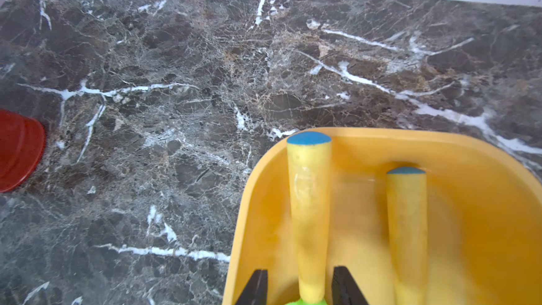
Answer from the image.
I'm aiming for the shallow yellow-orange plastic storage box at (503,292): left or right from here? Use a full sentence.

To bring the tool in line with the shallow yellow-orange plastic storage box, nudge it right.

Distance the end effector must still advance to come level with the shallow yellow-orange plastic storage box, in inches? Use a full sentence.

The forward offset of the shallow yellow-orange plastic storage box from the gripper's fingertips along the gripper's axis is 0.6 inches.

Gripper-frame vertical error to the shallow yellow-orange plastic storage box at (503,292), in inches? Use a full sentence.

For the arm to point straight at the shallow yellow-orange plastic storage box at (503,292), its up/down shift in the tool frame is 1.1 inches down.

